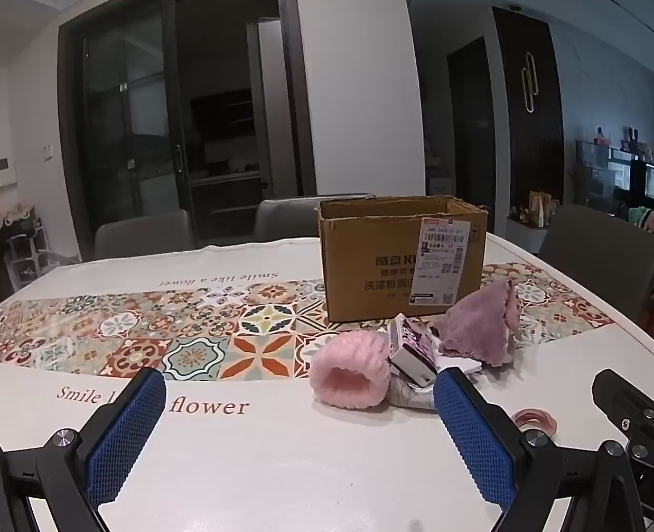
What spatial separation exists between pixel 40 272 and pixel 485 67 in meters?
3.96

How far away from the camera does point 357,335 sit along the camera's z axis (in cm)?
30.4

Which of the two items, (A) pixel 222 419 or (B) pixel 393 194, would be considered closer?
(A) pixel 222 419

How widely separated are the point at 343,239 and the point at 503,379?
259mm

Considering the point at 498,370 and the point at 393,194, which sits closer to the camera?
the point at 498,370

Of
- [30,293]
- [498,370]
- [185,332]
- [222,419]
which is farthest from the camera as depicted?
[30,293]

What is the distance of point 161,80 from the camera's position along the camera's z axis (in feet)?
4.86

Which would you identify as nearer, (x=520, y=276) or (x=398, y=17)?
(x=520, y=276)

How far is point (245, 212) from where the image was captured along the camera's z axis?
3524 millimetres

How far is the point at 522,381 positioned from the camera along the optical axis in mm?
303

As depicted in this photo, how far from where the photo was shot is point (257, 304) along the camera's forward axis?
53.3 cm

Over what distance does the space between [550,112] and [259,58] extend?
247.4 centimetres

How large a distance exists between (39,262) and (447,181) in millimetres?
4036

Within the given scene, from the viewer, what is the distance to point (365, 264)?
0.42 m

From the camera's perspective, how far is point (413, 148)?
1.60 meters

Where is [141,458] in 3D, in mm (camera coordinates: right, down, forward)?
(-171, 181, 228)

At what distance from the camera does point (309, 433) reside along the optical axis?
27.2 centimetres

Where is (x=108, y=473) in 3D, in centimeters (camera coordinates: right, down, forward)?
(-5.5, 5.3, 5.6)

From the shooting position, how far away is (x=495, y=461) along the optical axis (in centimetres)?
6.4

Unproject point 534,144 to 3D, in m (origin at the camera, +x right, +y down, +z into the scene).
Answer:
(1.842, -1.066, 2.285)

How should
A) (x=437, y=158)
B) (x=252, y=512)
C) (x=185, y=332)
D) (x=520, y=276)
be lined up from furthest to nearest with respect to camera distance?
(x=437, y=158), (x=520, y=276), (x=185, y=332), (x=252, y=512)

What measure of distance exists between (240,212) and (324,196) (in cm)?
277.8

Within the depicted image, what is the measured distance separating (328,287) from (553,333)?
33.7 cm
